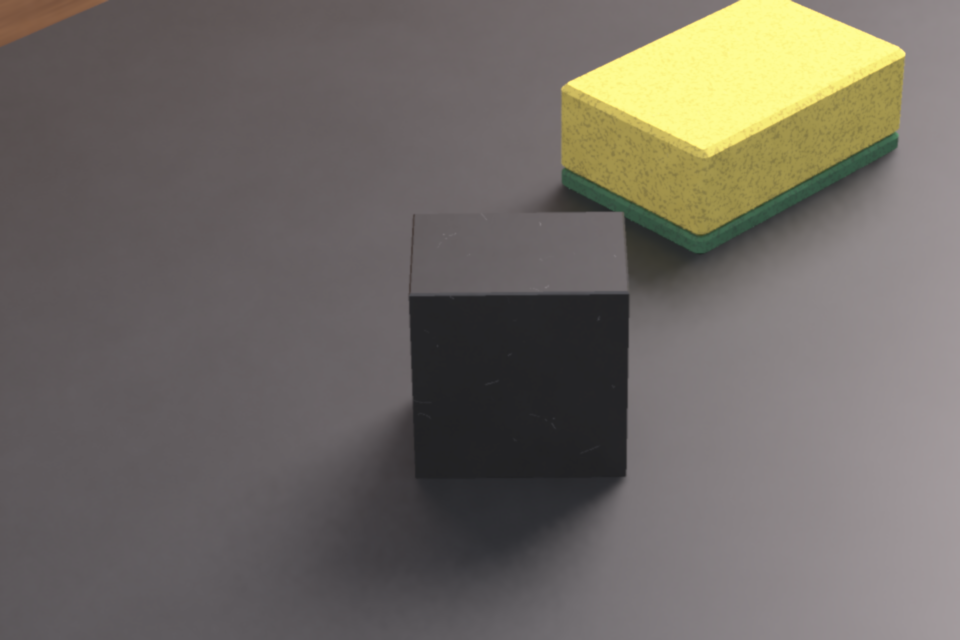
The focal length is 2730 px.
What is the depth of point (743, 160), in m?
0.838
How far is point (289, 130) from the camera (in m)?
0.915
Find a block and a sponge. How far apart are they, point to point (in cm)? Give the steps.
Block: at (519, 345), depth ≈ 72.5 cm
Sponge: at (731, 120), depth ≈ 84.0 cm
Difference across the image ≈ 9.6 cm
Depth difference = 84.0 − 72.5 = 11.5 cm
Straight-line distance = √(difference across the image² + depth difference²) = √(9.6² + 11.5²) = 15.0 cm
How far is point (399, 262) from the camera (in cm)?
84.4
